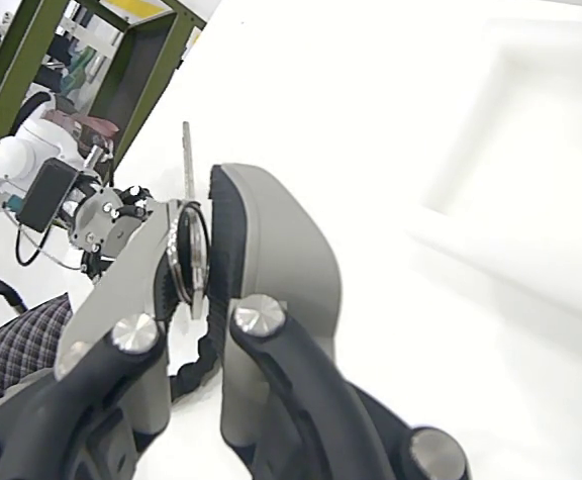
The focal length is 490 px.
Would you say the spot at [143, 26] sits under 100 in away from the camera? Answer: yep
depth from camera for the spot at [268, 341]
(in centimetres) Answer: 8.6 cm
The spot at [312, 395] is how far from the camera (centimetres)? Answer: 7.9 cm
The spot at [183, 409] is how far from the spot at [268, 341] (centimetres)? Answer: 45.6 cm
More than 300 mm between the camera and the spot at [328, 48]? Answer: yep
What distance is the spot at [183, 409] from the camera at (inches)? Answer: 19.7 in
